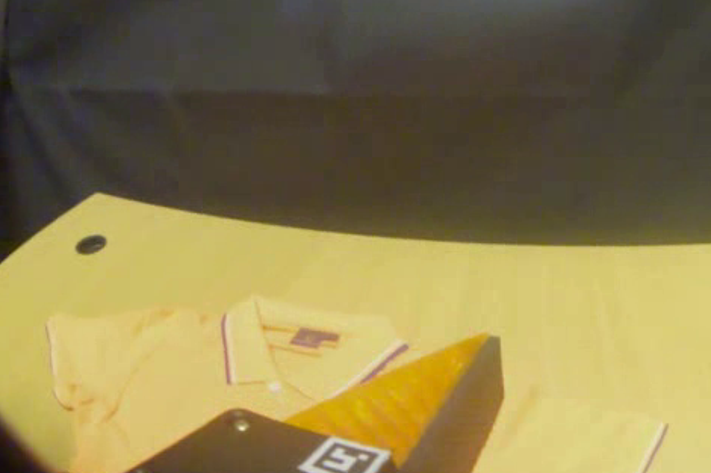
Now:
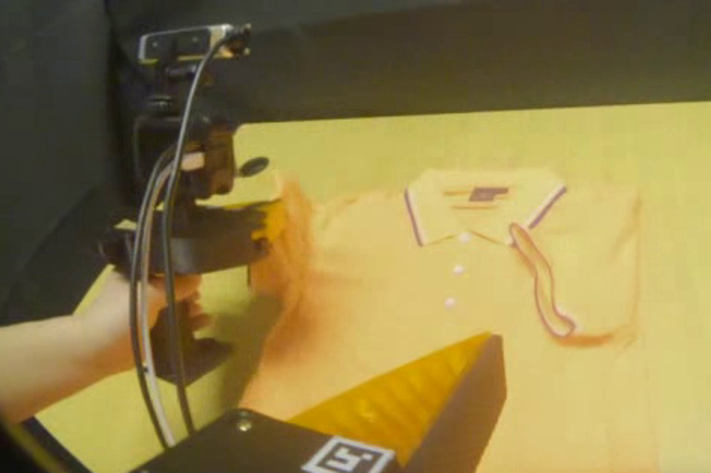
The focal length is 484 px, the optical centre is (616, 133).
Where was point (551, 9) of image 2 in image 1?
[418, 119]
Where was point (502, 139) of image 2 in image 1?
[343, 269]
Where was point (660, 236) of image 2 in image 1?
[504, 424]
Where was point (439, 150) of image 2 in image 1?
[273, 270]
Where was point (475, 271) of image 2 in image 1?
hidden
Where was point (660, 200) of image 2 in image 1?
[512, 374]
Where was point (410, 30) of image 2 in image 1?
[267, 122]
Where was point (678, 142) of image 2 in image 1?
[548, 296]
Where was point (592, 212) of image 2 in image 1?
hidden
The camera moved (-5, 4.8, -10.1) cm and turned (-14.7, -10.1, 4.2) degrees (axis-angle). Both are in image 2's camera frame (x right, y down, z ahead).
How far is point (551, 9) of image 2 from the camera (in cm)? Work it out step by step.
Match in image 1: (418, 119)
Lens distortion: too large to triangulate
Depth by eye ~ 63.0 cm
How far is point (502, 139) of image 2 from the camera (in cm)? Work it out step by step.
Match in image 1: (343, 269)
Lens distortion: too large to triangulate
Depth by eye ~ 60.1 cm
